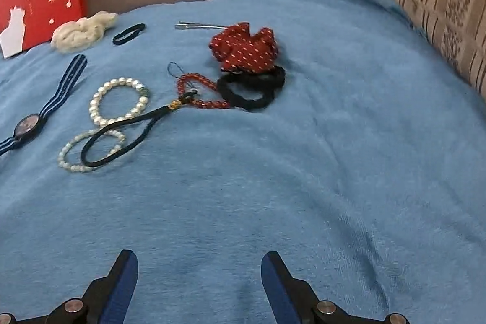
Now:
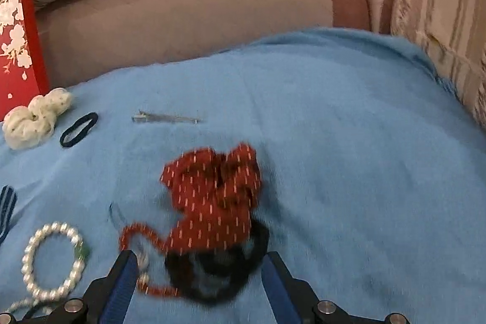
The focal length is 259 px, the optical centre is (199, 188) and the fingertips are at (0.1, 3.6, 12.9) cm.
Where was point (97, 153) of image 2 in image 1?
[147, 44]
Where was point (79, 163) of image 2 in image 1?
[133, 50]
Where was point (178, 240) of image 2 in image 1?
[231, 61]
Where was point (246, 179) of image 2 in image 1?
[269, 40]
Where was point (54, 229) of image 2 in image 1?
[121, 81]
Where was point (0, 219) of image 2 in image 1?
[63, 86]
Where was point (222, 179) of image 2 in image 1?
[253, 40]
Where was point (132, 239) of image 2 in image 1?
[187, 82]
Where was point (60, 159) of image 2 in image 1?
[114, 51]
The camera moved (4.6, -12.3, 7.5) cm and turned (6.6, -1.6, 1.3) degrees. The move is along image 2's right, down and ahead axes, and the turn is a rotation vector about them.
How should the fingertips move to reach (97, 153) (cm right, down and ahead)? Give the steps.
In image 1: (147, 44)
Lens distortion: too large to triangulate
Depth ≈ 26.2 cm
Right of the camera ≈ -11.1 cm
Down from the camera ≈ -3.8 cm
Offset = (right, down, depth) - fingertips = (-11.1, -3.8, 26.2) - (0.1, 3.6, 12.9) = (-11.2, -7.4, 13.3) cm
Between the fingers? no
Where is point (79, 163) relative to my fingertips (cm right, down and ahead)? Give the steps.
In image 1: (133, 50)
Lens distortion: too large to triangulate
Depth ≈ 25.6 cm
Right of the camera ≈ -13.0 cm
Down from the camera ≈ -2.7 cm
Offset = (right, down, depth) - fingertips = (-13.0, -2.7, 25.6) - (0.1, 3.6, 12.9) = (-13.1, -6.3, 12.7) cm
Between the fingers? no
